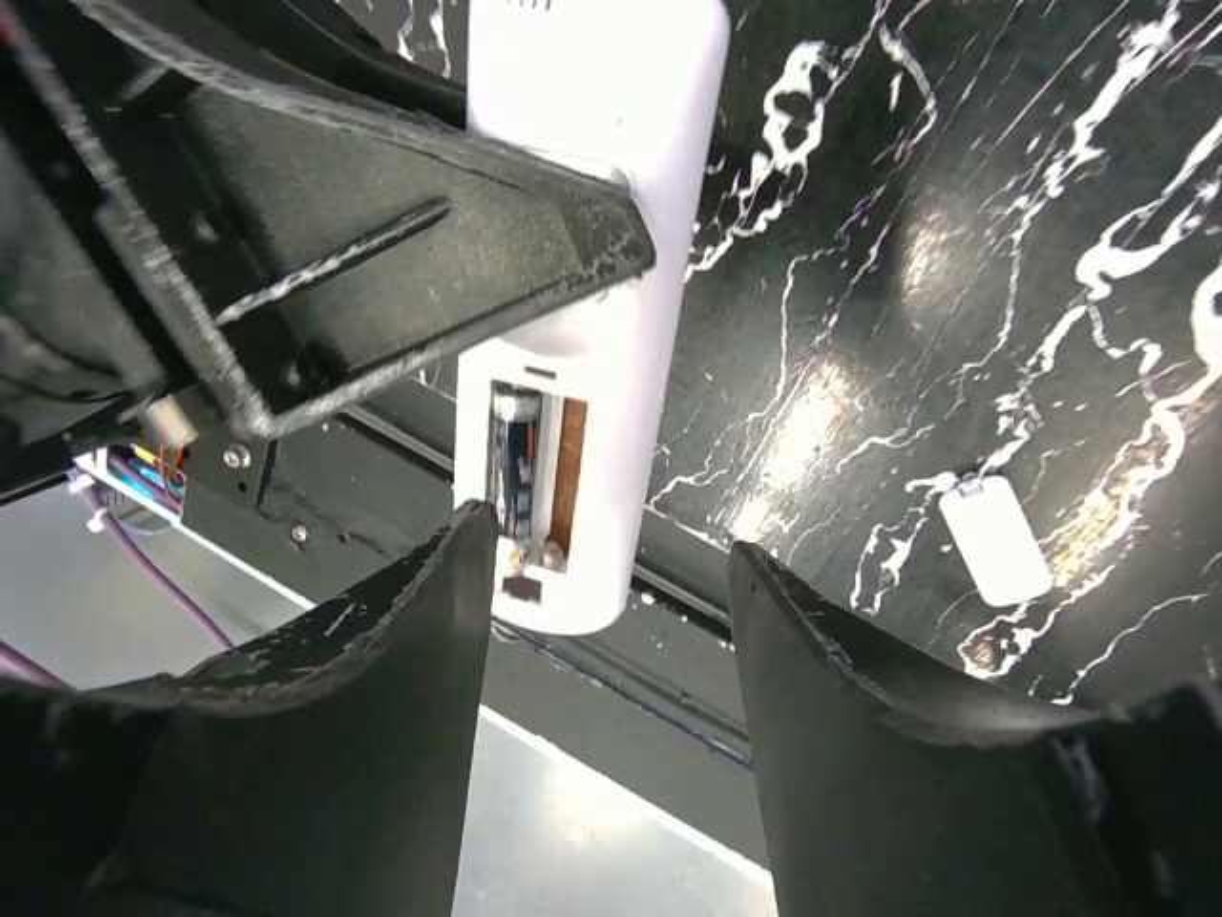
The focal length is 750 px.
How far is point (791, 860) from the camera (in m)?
0.11
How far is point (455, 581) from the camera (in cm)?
12.1
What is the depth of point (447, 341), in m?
0.14
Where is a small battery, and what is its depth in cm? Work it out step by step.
Location: (516, 411)
Endpoints: (488, 460), (535, 464)
Size in pixels = √((535 - 488)² + (464 - 460)²) = 47 px
Physical size ≈ 1.0 cm
Depth = focal length · physical size / size in pixels = 750 · 1.0 / 47 = 16.0 cm
